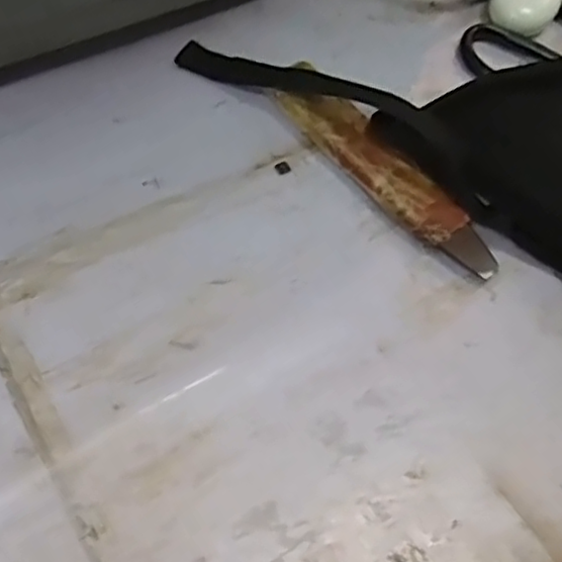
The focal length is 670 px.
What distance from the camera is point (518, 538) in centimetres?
32.4

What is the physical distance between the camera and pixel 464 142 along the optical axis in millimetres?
408

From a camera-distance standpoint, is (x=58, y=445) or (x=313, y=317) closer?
(x=58, y=445)

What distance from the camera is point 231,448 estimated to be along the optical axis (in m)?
0.34

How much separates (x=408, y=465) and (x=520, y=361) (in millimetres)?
90

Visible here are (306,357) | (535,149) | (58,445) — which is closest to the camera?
(58,445)

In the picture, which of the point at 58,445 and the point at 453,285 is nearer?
the point at 58,445

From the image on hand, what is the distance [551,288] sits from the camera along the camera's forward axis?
0.40 metres

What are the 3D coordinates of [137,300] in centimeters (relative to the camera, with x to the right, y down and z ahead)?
(-7.9, 1.1, 36.9)

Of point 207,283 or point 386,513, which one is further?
point 207,283

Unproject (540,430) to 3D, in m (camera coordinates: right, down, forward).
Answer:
(0.135, 0.078, 0.355)

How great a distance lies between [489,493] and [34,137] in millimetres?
335

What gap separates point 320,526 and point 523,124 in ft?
0.84

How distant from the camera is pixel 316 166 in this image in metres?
0.43

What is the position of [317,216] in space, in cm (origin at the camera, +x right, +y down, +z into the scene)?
(2.2, -3.9, 41.0)

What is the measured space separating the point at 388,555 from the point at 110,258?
216 mm

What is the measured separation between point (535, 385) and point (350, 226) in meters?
0.14

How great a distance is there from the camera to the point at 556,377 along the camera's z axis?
0.37 meters

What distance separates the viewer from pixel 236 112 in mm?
443

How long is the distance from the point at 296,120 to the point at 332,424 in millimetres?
198

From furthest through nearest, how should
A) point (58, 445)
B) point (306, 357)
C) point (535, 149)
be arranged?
point (535, 149), point (306, 357), point (58, 445)

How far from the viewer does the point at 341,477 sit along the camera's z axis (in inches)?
13.11

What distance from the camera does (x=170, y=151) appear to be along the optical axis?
423mm
